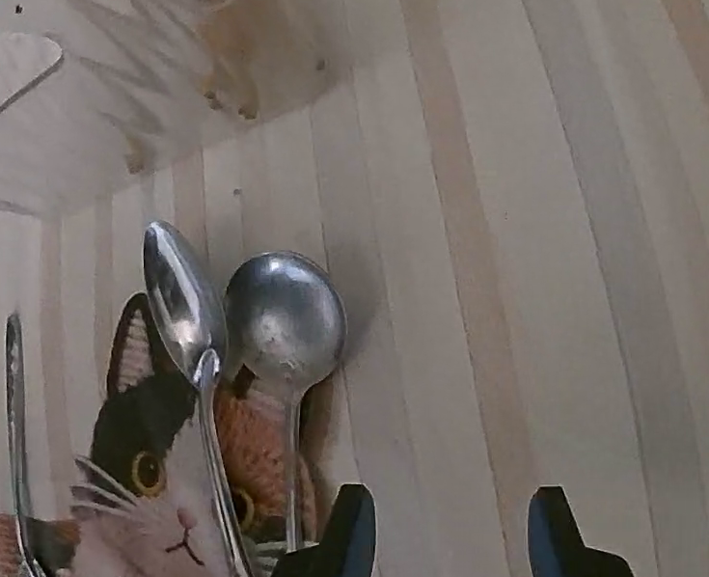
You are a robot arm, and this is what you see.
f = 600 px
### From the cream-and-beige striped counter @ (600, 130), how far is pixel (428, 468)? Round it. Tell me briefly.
5 inches or so.

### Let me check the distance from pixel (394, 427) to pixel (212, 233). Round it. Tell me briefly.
They're about 4 inches apart.

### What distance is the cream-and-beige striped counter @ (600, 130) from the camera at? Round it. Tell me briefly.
It's about 7 inches away.

